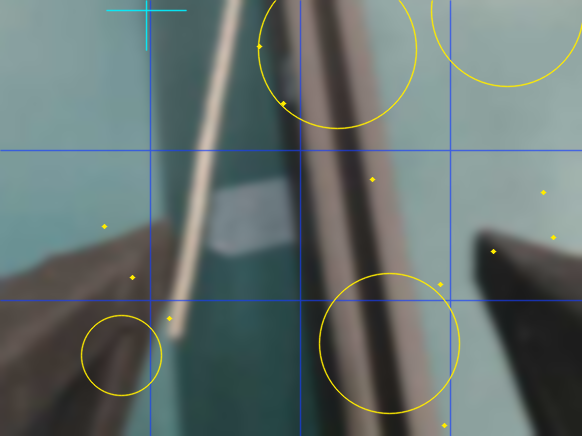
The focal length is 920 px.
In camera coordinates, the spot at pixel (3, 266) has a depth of 21.2 centimetres.
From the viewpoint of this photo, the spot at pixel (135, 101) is 23.7 centimetres away.
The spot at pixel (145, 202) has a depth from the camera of 22.6 centimetres.
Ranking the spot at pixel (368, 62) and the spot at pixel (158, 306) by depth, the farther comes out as the spot at pixel (368, 62).
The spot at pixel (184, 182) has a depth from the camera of 23.1 centimetres.
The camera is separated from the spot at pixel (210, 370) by 21.1 centimetres.
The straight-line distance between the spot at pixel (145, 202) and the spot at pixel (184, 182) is 1.1 centimetres.
